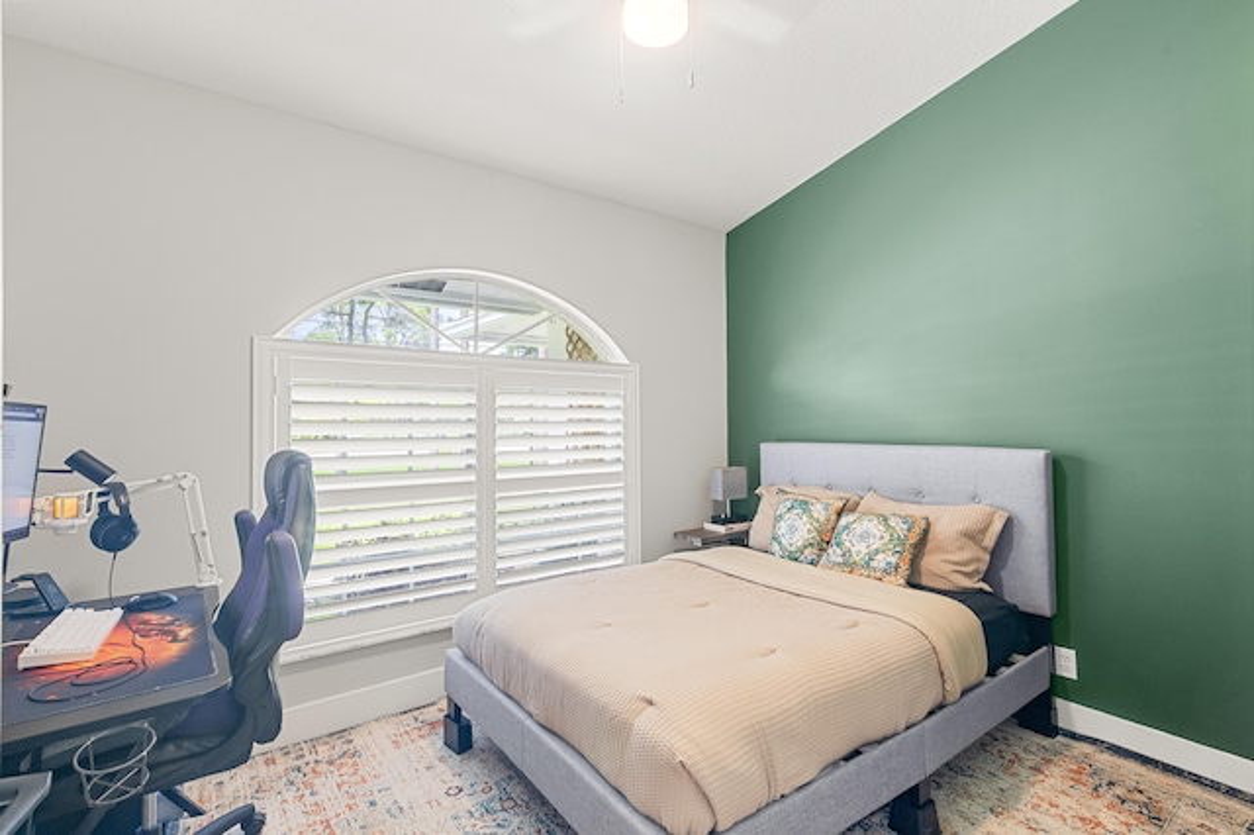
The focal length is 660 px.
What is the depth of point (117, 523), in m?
2.25
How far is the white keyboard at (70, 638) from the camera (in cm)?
177.4
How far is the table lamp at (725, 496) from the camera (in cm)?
422.1
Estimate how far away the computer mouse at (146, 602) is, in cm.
215.6
